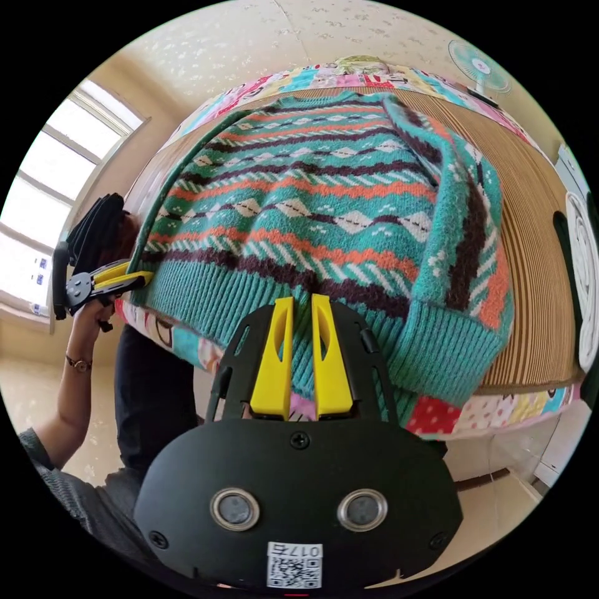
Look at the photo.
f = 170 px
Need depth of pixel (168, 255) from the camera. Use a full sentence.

Along the camera's viewing axis, pixel (168, 255) is 0.243 m out.

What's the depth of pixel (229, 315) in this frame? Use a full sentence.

The z-distance from the camera to pixel (229, 315) is 0.180 m.

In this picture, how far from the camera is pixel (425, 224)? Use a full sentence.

The range from the camera to pixel (425, 224) is 0.129 m.

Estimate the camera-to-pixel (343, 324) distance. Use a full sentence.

Looking through the camera, pixel (343, 324) is about 0.095 m away.

